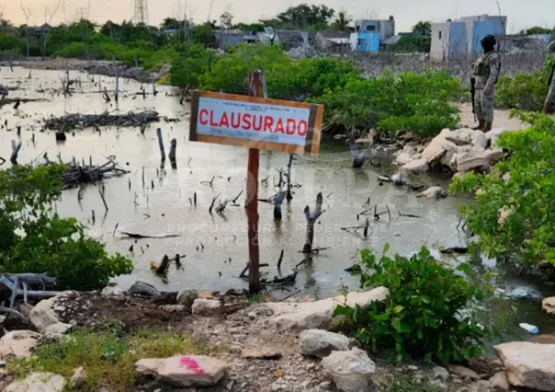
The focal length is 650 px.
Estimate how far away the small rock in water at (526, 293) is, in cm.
610.2
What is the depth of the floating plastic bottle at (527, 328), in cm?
527.7
